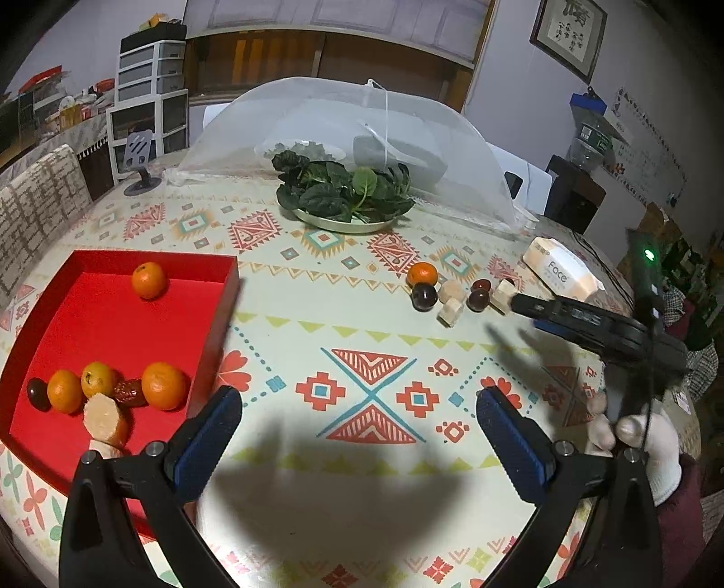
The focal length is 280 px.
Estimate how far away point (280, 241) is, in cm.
31.9
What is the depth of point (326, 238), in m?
0.341
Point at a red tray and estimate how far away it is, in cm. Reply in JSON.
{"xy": [169, 335], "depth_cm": 19.8}
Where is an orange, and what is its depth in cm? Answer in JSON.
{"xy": [162, 382], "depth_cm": 14.4}
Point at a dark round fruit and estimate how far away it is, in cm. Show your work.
Position in the image: (423, 296)
Edges: (424, 283), (424, 311)
Span in pixels = 311 - 283 = 28 px
Real span ≈ 2.8 cm
Depth = focal length · real span / span in pixels = 280 · 2.8 / 28 = 28.0 cm
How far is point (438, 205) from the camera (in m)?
0.462
